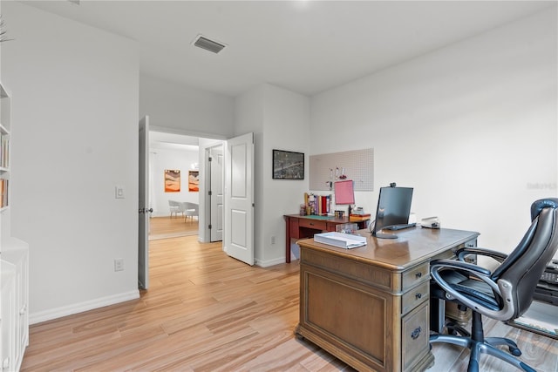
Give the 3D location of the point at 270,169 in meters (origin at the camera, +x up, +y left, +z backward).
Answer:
(0.25, 0.12, -3.88)

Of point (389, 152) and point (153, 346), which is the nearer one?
point (153, 346)

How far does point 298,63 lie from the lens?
3.21m

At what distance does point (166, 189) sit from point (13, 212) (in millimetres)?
8172

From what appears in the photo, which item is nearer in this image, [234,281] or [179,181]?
[234,281]

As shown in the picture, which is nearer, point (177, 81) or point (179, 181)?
point (177, 81)

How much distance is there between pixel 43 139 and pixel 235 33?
2.01 meters

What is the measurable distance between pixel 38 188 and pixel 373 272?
275cm

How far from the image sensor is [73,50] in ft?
7.84

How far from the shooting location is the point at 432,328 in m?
2.04

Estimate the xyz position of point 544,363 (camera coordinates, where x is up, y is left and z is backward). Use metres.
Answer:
(-1.17, -1.75, -1.70)

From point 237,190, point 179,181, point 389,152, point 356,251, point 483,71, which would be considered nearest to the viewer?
point 356,251

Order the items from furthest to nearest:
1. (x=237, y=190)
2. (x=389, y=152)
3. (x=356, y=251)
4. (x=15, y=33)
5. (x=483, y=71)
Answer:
1. (x=237, y=190)
2. (x=389, y=152)
3. (x=483, y=71)
4. (x=15, y=33)
5. (x=356, y=251)

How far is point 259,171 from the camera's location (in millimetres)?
3900

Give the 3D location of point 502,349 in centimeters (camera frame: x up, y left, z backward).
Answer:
(-118, -161, -186)

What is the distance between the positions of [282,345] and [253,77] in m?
3.24

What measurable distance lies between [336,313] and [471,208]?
6.31 feet

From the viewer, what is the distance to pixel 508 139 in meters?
2.39

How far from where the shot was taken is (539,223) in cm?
129

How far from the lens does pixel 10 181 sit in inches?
82.0

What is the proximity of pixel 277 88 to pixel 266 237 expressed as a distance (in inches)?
89.2

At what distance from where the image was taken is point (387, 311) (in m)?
1.40

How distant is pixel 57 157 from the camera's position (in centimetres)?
230
